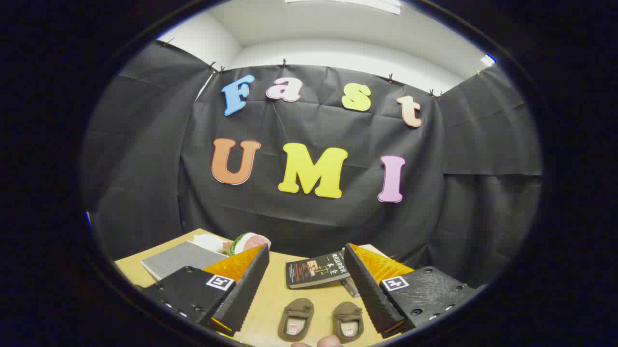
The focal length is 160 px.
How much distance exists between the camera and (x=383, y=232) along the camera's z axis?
0.817 meters

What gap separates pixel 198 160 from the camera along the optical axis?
81.6 centimetres

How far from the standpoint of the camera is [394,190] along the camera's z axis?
2.684 ft

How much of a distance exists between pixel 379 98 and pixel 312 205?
89.0 centimetres

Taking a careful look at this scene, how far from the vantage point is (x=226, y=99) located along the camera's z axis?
0.864 metres

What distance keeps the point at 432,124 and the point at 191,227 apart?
1.948 metres

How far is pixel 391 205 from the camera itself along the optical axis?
2.683ft

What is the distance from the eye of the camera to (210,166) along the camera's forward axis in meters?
0.841

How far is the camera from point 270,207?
2.704ft

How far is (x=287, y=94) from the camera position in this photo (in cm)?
85.1

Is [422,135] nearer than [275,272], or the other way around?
[275,272]

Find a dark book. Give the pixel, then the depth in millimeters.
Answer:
(316, 271), 487 millimeters

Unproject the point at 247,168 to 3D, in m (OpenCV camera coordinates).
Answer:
(-0.379, -0.046, 0.843)

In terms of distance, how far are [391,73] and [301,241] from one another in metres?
1.484

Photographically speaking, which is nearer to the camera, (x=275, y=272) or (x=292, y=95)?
(x=275, y=272)

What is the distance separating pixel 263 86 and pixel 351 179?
36.40 inches

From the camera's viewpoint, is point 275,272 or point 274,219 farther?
point 274,219

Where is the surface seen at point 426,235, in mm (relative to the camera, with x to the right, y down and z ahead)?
(764, 465, 768)
